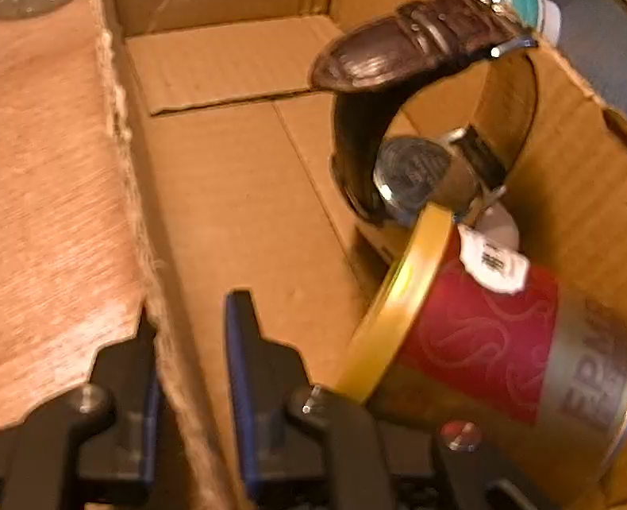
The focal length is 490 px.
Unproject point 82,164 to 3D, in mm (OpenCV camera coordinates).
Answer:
(-79, -31, 152)

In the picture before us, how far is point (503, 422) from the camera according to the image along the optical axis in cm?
8.8

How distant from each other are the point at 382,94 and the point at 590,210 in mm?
82

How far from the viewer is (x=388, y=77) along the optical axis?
0.088 meters

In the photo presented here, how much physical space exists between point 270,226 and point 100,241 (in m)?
0.054

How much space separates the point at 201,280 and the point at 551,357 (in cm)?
9.8

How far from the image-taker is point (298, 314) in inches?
5.60

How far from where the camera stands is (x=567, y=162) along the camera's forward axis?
0.441 ft

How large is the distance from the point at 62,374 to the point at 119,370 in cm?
4.2

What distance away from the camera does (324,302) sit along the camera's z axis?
0.480ft

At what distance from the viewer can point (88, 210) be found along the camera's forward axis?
0.144 m

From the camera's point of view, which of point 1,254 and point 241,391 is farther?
point 1,254

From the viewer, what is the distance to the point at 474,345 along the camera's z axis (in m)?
0.087

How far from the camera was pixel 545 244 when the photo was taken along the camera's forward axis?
149mm

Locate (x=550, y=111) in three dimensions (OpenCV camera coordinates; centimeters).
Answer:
(7.7, -4.0, 13.5)

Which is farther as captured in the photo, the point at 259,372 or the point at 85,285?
the point at 85,285

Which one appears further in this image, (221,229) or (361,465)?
(221,229)

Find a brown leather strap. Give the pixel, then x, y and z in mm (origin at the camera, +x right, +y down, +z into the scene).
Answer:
(417, 44), at (22, -40, 89)
